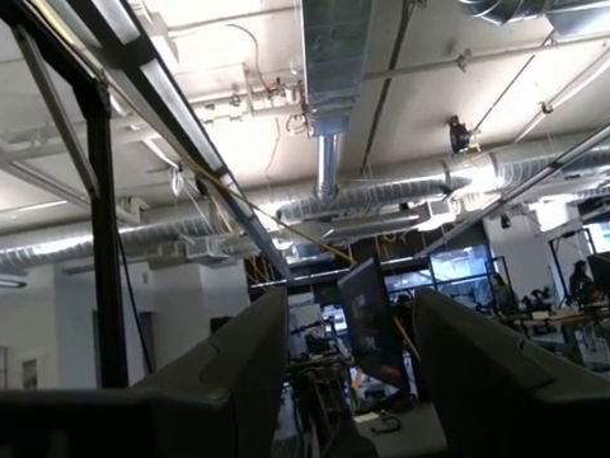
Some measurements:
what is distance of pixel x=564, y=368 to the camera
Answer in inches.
2.5 inches

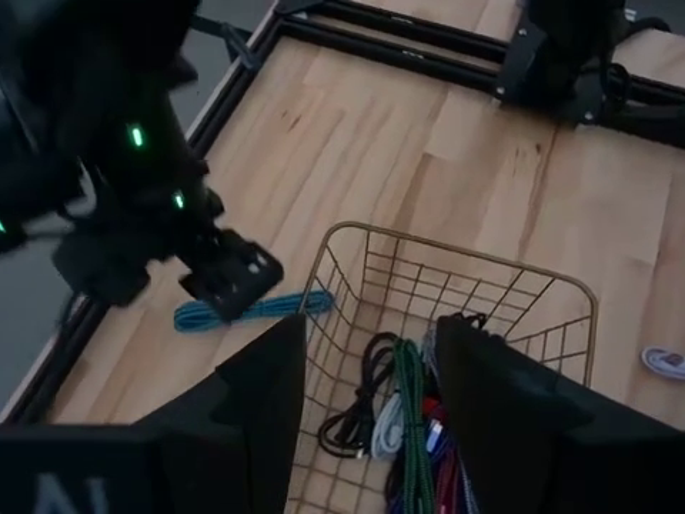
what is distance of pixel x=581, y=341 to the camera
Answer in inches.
18.5 inches

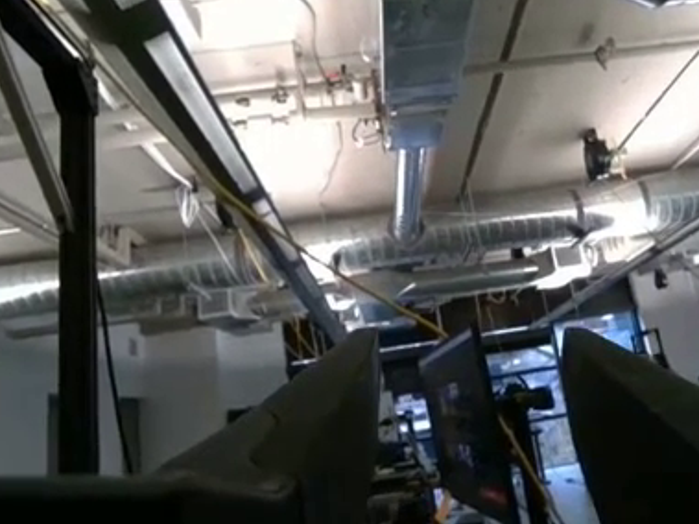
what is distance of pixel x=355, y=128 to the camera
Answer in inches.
146.2 inches

